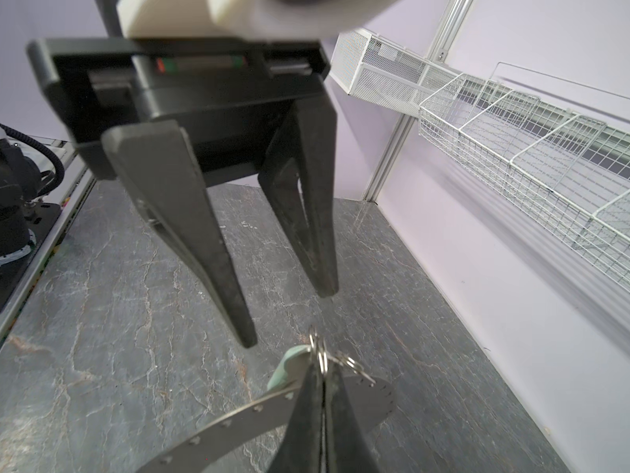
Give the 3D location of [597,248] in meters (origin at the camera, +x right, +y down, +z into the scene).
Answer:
(0.326, 0.013, 0.300)

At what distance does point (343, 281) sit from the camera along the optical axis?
1.775 ft

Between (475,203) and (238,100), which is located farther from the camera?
(475,203)

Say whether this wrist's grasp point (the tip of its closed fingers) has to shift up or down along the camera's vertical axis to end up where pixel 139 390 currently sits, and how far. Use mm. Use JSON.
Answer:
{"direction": "down", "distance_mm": 112}

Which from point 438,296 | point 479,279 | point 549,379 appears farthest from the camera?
point 438,296

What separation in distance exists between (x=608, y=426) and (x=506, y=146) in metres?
0.445

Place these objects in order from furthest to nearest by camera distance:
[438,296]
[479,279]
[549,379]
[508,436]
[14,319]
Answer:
[438,296], [479,279], [549,379], [508,436], [14,319]

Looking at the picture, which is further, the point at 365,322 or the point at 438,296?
the point at 438,296

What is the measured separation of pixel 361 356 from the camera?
1.396ft

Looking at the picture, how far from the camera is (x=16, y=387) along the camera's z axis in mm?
275

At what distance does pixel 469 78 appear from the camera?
0.572 meters

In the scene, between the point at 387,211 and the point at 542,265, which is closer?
the point at 542,265

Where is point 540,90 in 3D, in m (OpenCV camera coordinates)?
(0.405, -0.244, 0.462)

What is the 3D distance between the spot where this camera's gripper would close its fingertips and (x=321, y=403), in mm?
16

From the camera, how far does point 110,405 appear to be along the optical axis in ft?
0.943

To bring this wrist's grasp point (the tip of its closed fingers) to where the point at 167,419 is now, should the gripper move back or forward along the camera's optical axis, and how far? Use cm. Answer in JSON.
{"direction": "forward", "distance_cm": 19.6}

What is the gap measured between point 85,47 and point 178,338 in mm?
354

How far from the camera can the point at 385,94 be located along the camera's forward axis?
0.544m

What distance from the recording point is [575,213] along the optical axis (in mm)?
304

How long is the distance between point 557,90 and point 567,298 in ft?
1.080

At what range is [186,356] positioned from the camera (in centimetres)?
34.5

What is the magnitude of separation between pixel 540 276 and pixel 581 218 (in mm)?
209

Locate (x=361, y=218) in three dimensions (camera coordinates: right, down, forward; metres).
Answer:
(0.135, -0.049, 0.759)

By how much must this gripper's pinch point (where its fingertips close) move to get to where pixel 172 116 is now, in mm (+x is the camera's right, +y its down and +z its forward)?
(-48, -84, -12)

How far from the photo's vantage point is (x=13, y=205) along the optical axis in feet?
1.027

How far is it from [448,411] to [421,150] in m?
0.586

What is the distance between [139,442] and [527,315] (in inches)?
23.64
